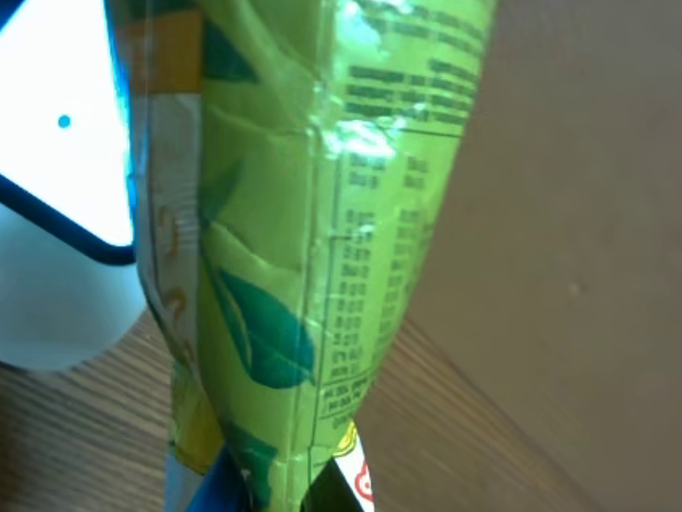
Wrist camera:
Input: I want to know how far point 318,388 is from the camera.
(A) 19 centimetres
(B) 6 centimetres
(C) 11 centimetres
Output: B
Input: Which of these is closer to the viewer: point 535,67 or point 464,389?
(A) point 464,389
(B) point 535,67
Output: B
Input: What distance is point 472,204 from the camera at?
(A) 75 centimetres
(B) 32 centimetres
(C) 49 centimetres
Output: B
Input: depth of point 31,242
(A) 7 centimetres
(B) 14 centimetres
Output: B
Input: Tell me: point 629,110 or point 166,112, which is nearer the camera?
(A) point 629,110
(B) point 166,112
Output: B
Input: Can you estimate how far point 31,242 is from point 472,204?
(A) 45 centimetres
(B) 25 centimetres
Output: B
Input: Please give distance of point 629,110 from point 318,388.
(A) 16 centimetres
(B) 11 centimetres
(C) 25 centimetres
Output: C
